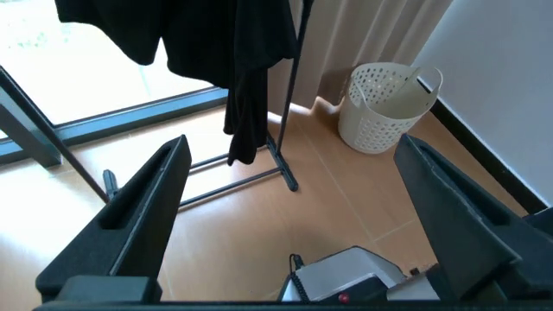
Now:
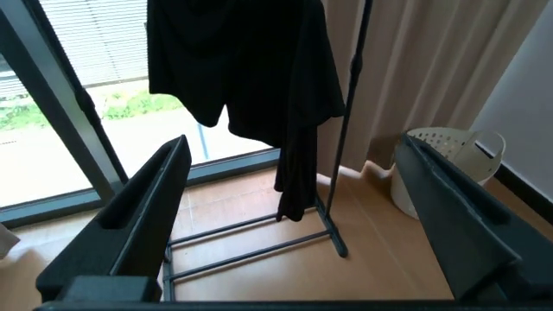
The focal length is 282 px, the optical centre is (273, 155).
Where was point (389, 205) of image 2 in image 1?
[336, 139]
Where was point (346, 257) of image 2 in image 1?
[296, 191]
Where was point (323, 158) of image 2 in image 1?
[274, 96]
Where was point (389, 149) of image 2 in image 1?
[338, 84]
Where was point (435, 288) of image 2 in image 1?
[374, 214]
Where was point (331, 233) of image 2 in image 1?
[282, 170]
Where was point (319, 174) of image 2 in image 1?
[270, 113]
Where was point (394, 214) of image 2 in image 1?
[341, 149]
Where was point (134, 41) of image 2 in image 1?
out of view
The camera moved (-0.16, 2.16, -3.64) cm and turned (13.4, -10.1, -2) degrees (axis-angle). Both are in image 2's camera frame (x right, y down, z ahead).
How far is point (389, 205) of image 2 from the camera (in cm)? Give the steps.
In image 1: (336, 139)
Lens distortion: small
Without the rotation = (336, 139) rotated by (-13.4, 10.1, 2) degrees = (392, 210)
Parallax in y = 210 - 205 = 5 px, too small to triangulate
Depth by eye: about 146.4 cm
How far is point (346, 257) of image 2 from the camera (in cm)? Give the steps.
In image 1: (296, 191)
Lens distortion: small
Without the rotation = (296, 191) rotated by (-13.4, 10.1, 2) degrees = (348, 266)
Parallax in y = 266 - 257 = 9 px, too small to triangulate
Depth by eye: about 124.9 cm
